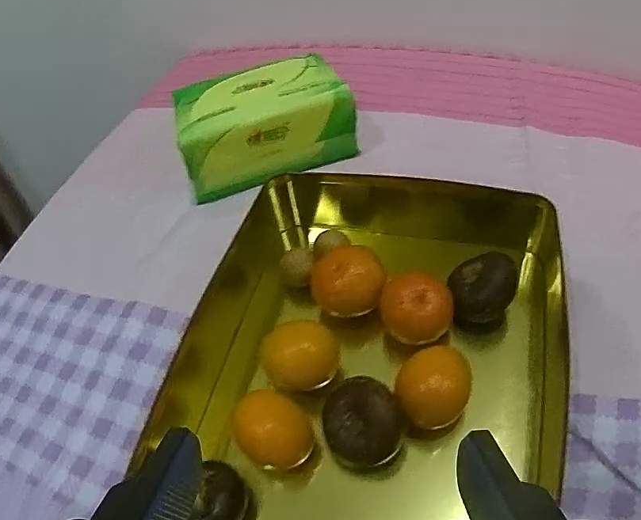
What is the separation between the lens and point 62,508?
22.0 cm

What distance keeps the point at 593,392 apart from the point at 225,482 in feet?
0.640

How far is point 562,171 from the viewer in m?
0.351

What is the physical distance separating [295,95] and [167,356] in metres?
0.207

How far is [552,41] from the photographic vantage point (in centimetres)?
44.5

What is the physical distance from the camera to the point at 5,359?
0.985 feet

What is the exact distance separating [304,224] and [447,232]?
3.76 inches

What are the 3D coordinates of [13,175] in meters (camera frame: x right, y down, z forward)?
(-0.731, -0.219, 0.991)

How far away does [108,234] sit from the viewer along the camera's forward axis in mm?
372

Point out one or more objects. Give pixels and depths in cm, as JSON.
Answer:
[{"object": "gold tin tray", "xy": [551, 343], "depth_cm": 22.9}, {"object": "green tissue pack", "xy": [268, 135], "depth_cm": 35.3}]

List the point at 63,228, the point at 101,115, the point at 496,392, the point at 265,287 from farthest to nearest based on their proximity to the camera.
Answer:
1. the point at 101,115
2. the point at 63,228
3. the point at 265,287
4. the point at 496,392

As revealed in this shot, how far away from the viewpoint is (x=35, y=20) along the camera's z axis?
631mm

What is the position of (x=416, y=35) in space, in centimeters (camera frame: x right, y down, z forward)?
(10.7, -25.9, 50.9)

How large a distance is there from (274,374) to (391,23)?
436 millimetres

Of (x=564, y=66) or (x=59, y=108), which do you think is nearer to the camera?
(x=564, y=66)

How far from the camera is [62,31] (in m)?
0.636

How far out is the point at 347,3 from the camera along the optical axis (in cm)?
50.7

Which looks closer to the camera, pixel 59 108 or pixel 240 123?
pixel 240 123
